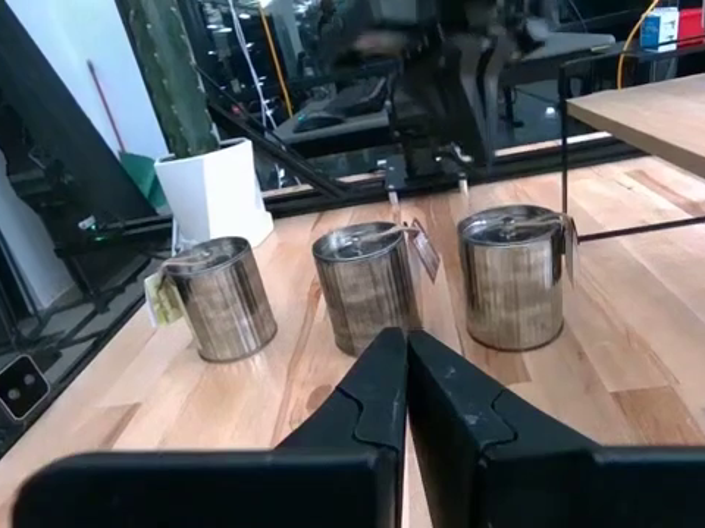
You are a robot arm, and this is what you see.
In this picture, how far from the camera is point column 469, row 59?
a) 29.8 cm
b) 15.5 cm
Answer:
a)
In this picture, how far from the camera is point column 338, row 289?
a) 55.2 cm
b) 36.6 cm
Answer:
b)
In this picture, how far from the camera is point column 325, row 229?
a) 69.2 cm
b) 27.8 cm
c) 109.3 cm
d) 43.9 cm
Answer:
a)
